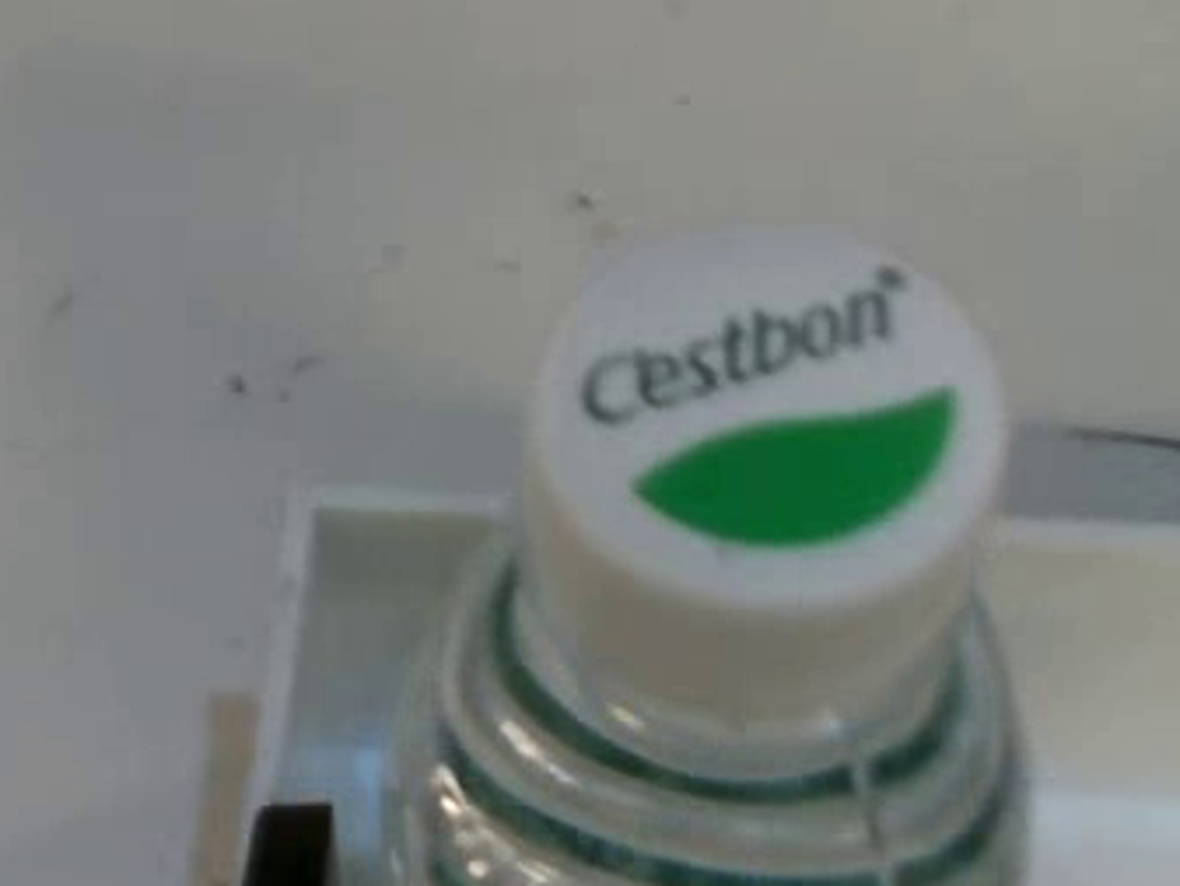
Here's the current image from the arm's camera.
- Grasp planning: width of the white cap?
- 3 centimetres
